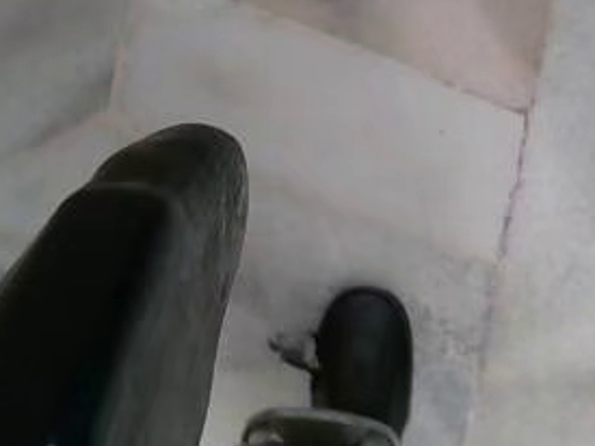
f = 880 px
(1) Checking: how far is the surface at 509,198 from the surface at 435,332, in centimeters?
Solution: 11.4 centimeters
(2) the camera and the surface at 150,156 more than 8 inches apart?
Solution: No
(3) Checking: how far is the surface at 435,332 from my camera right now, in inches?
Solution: 25.9 inches
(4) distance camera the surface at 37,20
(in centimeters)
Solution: 69.5 centimeters
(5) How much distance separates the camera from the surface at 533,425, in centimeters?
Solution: 65.1 centimeters
